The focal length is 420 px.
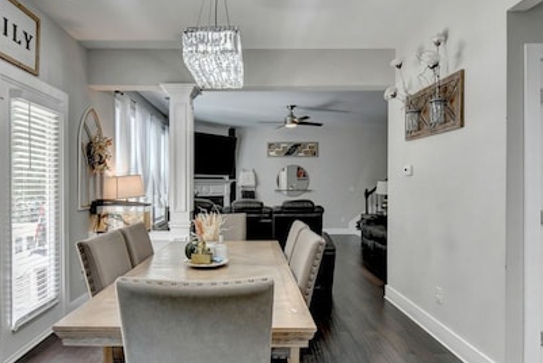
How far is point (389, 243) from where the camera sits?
486cm

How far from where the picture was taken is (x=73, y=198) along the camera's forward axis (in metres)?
4.03

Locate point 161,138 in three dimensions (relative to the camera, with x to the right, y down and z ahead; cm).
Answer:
(-235, -91, 877)

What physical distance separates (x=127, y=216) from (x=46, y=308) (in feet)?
4.86

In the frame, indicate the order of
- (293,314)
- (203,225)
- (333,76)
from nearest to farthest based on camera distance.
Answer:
(293,314)
(203,225)
(333,76)

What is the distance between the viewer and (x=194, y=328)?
54.9 inches

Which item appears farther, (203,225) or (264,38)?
(264,38)

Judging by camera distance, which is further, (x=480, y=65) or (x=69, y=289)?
(x=69, y=289)

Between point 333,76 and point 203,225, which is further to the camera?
point 333,76

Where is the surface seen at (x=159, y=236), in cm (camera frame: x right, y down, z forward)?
(-131, 64, 477)

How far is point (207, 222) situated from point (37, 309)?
175 cm

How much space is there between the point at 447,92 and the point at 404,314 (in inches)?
85.0

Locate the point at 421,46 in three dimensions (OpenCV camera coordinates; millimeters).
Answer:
(1348, -1223, 3988)

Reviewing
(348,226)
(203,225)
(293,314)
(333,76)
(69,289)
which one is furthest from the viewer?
(348,226)

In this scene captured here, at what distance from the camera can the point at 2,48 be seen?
2.80 metres

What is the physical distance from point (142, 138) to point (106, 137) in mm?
1936

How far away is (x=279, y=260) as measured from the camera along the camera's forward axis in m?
2.91

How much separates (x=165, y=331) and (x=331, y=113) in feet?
27.0

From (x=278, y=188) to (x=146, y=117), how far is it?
4.49 metres

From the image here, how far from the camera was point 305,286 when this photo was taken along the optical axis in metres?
2.34

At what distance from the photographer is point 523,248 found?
278cm

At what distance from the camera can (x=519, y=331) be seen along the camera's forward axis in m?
2.76

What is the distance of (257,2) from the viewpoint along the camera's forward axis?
335 cm
